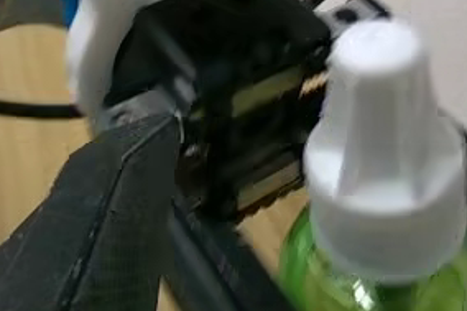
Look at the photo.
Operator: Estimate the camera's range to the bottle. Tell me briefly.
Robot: About 0.115 m.
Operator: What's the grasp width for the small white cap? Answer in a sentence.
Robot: I'd say 0.028 m.
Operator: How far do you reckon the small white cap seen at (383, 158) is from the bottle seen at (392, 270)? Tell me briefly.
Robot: Best guess: 0.024 m.
